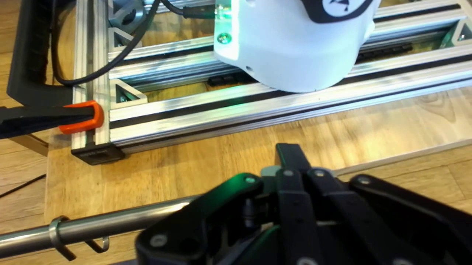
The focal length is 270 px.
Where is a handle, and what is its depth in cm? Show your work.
Location: (110, 217)
Endpoints: (97, 215), (101, 238)
Span in the image = √((101 - 97)² + (238 - 215)²) = 23 px
Real span ≈ 1.6 cm
Depth = focal length · real span / span in the image = 270 · 1.6 / 23 = 18.8 cm
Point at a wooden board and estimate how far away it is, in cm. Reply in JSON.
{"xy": [177, 169], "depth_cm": 28.8}
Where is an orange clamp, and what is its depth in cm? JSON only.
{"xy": [86, 117], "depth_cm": 26.3}
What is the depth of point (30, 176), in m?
1.05
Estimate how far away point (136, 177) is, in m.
0.28
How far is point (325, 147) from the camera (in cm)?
30.3
